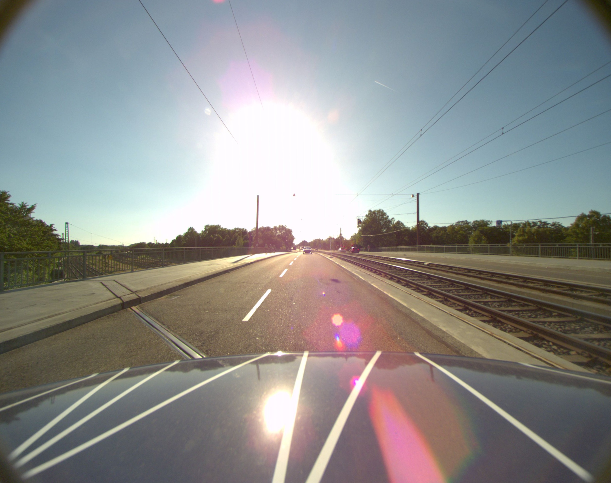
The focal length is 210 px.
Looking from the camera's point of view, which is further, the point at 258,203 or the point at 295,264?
the point at 258,203

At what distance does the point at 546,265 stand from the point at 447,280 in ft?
39.6

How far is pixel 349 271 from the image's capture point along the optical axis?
1062 centimetres

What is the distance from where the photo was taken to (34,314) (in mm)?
4886

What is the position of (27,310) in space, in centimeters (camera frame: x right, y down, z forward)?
(-667, 159, 513)

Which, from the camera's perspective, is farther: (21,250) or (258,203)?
(258,203)

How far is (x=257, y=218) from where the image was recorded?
136ft

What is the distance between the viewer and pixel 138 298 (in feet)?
20.2

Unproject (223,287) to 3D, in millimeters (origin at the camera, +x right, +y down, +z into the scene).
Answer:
(-3328, 1731, 8589)

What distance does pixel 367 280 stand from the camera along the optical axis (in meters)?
8.27

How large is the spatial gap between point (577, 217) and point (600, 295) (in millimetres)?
72577

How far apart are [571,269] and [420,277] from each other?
463 inches

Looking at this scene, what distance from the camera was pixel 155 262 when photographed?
13025 mm

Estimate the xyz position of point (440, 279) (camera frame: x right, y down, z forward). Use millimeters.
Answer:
(5518, 1453, 8837)

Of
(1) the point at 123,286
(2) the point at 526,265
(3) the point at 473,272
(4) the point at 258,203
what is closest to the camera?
(1) the point at 123,286

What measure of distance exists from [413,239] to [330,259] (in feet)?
228

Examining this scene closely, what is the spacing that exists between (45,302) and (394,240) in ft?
235

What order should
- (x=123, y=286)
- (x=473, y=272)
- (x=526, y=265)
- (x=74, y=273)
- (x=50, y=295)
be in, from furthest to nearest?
(x=526, y=265) → (x=473, y=272) → (x=74, y=273) → (x=123, y=286) → (x=50, y=295)

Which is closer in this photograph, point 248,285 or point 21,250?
point 248,285

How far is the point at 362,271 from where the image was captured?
1082cm

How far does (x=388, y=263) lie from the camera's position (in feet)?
47.9

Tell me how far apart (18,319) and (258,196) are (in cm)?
3885

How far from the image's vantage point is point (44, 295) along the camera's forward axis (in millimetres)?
6588
